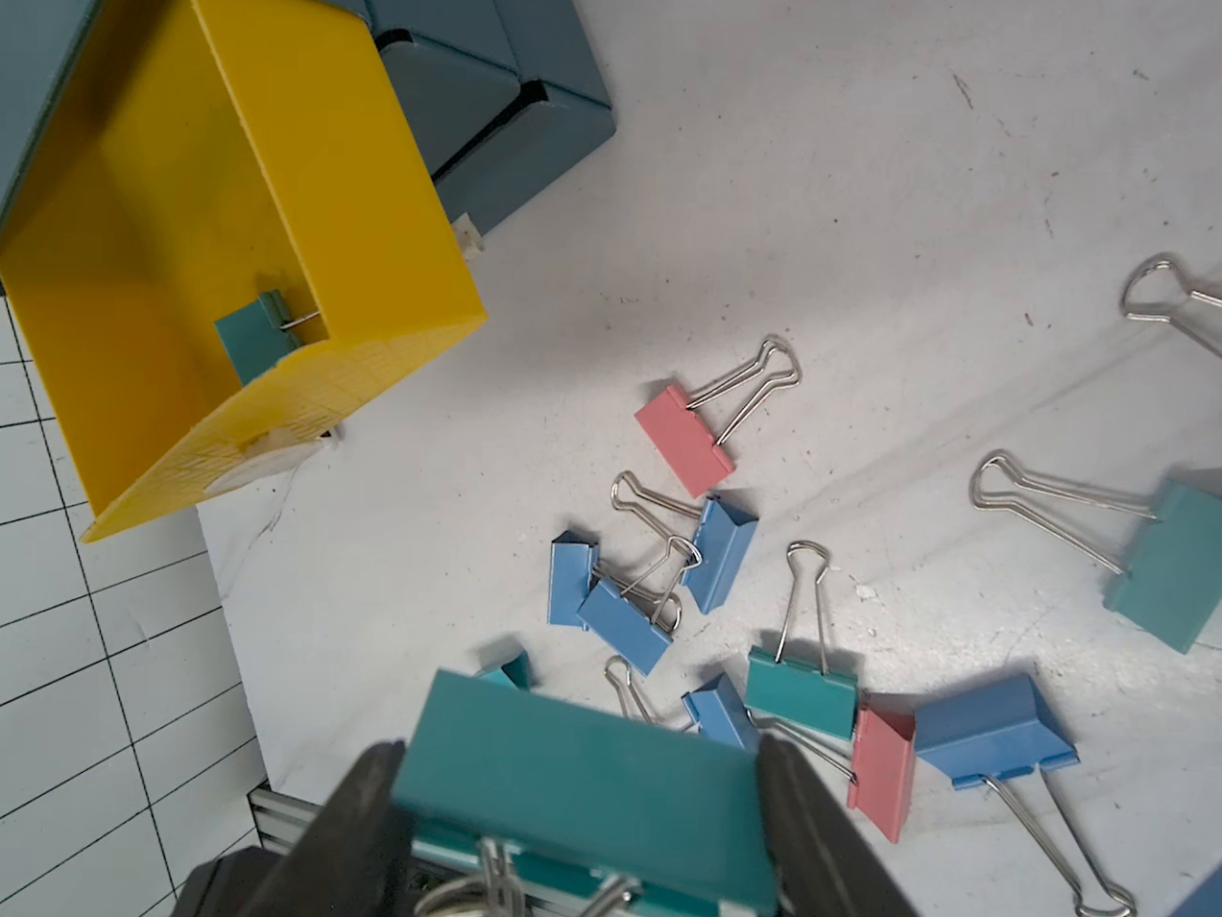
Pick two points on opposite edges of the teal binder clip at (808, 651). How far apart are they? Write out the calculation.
Actual size ≈ 8.1 cm
Opposite edges: (795, 722), (827, 553)
Apparent size = √((827 - 795)² + (722 - 553)²) = 172 px
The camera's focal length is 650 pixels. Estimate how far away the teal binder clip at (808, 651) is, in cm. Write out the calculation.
Distance from the camera = focal length · actual size / apparent size = 650 · 8.1 / 172 = 30.6 cm
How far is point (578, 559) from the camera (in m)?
0.377
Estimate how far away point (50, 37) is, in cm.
17.9
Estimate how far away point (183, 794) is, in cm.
65.1
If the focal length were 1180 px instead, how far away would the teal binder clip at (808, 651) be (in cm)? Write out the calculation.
Distance from the camera = focal length · actual size / apparent size = 1180 · 8.1 / 172 = 55.6 cm
